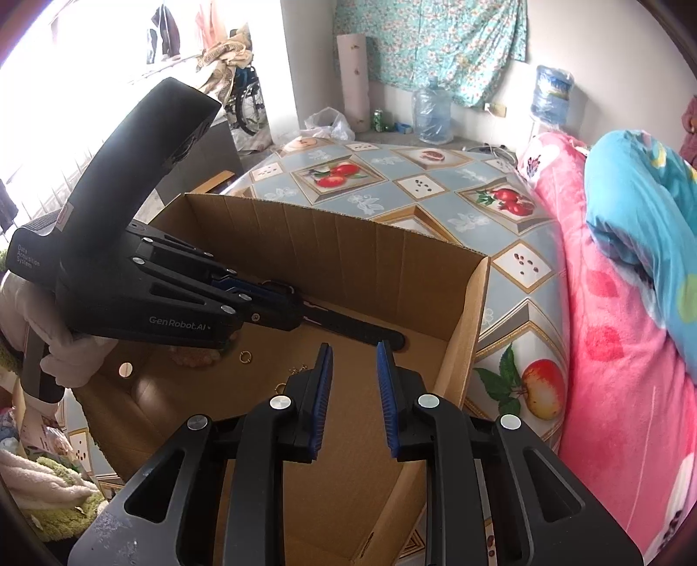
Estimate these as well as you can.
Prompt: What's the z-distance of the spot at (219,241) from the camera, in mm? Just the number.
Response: 270

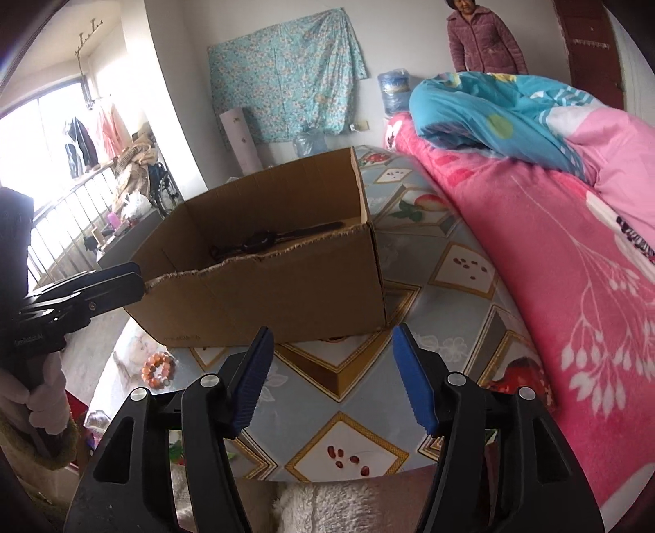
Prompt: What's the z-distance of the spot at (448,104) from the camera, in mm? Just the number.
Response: 359

